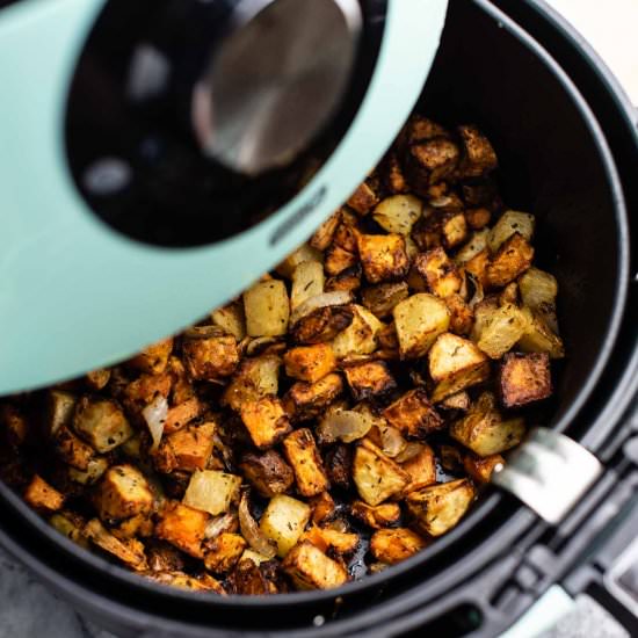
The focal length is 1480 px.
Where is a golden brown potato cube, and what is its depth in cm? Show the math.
Position in the image: (487, 428)
Edges: (452, 423), (523, 434)
Size in the image = √((523 − 452)² + (434 − 423)²) = 72 px
Physical size ≈ 2.5 cm
Distance from the camera = focal length × physical size ÷ size in the image = 1480 × 2.5 ÷ 72 = 51.4 cm
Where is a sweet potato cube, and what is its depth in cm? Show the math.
Position in the image: (305, 463)
Edges: (295, 430), (316, 494)
Size in the image = √((316 − 295)² + (494 − 430)²) = 67 px
Physical size ≈ 2.3 cm
Distance from the camera = focal length × physical size ÷ size in the image = 1480 × 2.3 ÷ 67 = 50.8 cm
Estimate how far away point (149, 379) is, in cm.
50.8
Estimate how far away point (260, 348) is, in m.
0.529
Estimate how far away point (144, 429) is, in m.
0.508
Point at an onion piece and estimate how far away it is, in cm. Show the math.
Position in the image: (254, 530)
Edges: (239, 501), (269, 558)
Size in the image = √((269 − 239)² + (558 − 501)²) = 64 px
Physical size ≈ 2.2 cm
Distance from the camera = focal length × physical size ÷ size in the image = 1480 × 2.2 ÷ 64 = 50.9 cm
